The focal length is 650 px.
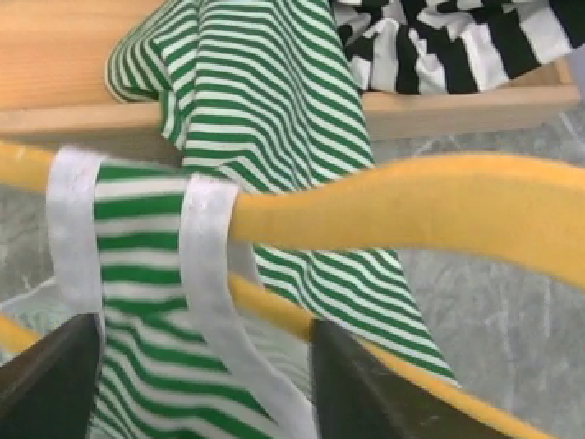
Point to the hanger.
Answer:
(479, 226)

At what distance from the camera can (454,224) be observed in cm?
12.9

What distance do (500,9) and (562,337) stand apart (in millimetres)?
273

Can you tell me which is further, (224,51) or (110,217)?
(224,51)

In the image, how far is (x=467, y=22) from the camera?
43.8 centimetres

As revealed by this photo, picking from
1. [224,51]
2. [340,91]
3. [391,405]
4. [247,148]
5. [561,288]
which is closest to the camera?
[391,405]

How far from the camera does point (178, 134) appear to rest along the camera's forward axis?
0.361 metres

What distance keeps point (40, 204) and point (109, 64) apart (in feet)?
0.353

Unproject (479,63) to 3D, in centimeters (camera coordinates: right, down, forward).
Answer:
(11.8, -9.9, 42.8)

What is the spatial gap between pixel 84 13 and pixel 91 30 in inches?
0.51

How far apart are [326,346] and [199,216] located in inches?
1.58

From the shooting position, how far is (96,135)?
0.371 m

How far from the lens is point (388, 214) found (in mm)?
132

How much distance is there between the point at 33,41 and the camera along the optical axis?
41.1 centimetres

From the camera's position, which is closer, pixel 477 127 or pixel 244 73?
pixel 244 73

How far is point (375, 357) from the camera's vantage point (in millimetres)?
115

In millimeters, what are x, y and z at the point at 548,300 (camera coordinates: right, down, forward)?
(210, 67, 549)

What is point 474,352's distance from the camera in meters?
0.496
